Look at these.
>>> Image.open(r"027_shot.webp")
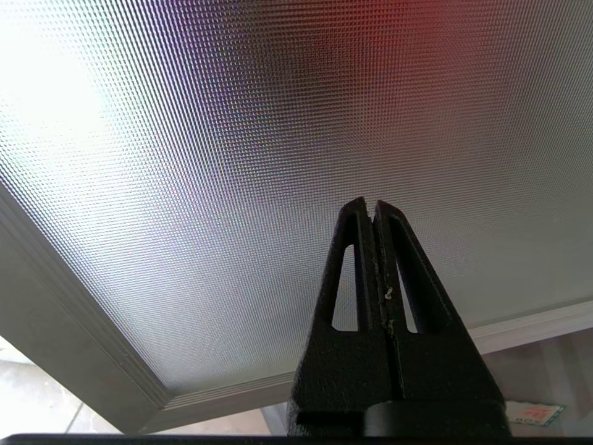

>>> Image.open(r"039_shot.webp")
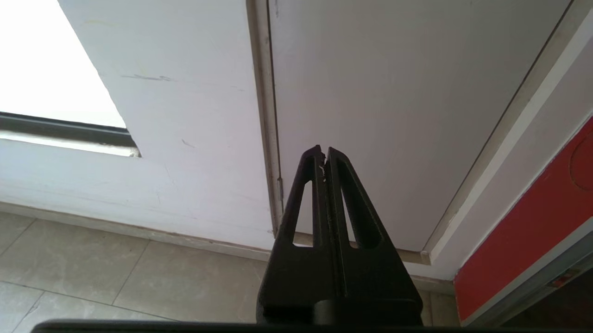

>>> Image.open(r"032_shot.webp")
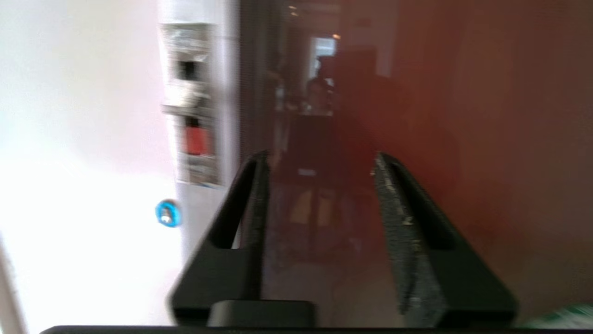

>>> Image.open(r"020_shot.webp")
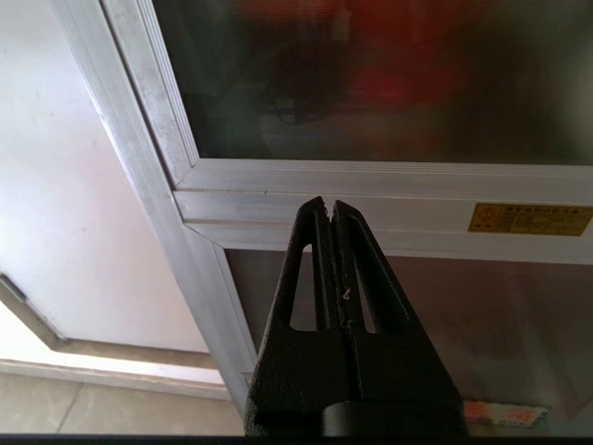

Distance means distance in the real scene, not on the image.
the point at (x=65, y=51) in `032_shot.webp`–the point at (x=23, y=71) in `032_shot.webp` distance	10.7cm
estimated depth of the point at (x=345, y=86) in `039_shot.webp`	66.4cm
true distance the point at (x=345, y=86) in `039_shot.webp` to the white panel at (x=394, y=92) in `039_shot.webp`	10.5cm
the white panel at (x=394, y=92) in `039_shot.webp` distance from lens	65.2cm
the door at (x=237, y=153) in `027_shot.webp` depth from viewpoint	26.4cm
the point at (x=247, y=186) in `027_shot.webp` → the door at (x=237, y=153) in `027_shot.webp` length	2.5cm
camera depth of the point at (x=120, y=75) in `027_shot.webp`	22.8cm
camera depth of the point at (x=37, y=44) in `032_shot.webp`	50.0cm
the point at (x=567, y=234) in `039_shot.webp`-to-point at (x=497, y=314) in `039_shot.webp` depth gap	22.7cm
